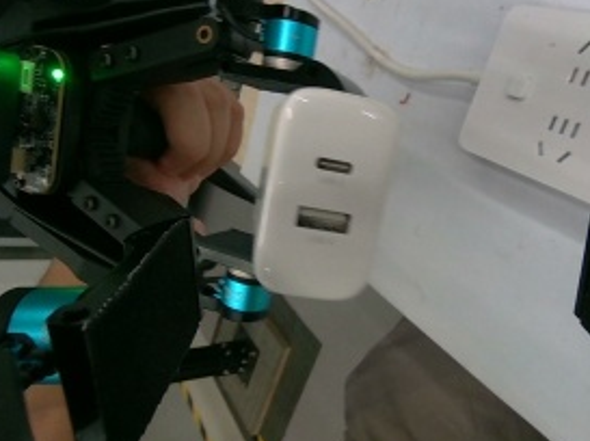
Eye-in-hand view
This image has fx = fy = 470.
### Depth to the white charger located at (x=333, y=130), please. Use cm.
10.2 centimetres

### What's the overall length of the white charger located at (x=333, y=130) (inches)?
1.8 inches

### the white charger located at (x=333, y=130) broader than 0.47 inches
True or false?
true

